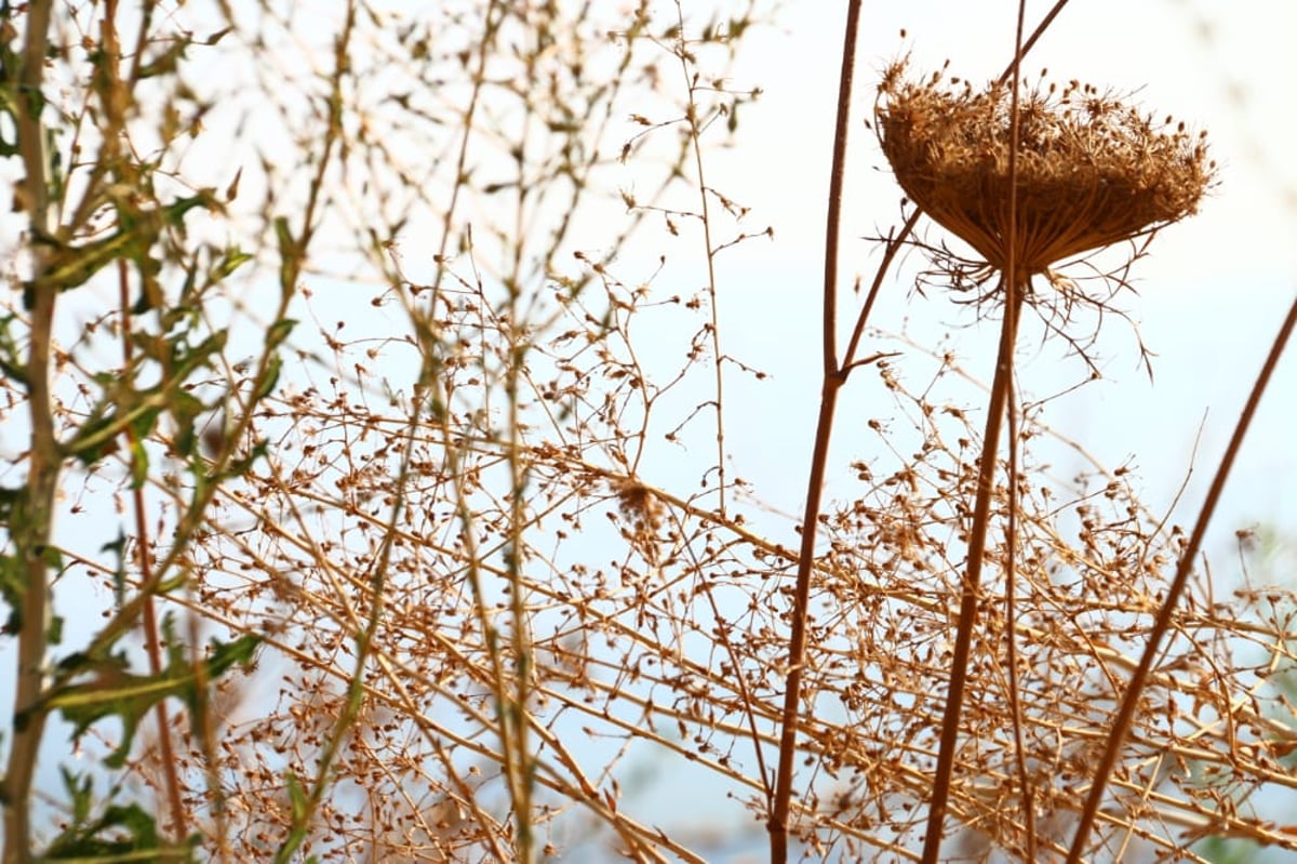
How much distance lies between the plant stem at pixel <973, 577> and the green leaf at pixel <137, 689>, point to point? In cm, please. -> 23
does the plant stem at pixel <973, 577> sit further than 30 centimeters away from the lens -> yes
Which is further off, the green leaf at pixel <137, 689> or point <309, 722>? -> point <309, 722>
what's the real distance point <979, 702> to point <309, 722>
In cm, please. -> 18
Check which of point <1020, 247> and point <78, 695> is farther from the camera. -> point <1020, 247>
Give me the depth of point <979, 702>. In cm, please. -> 60
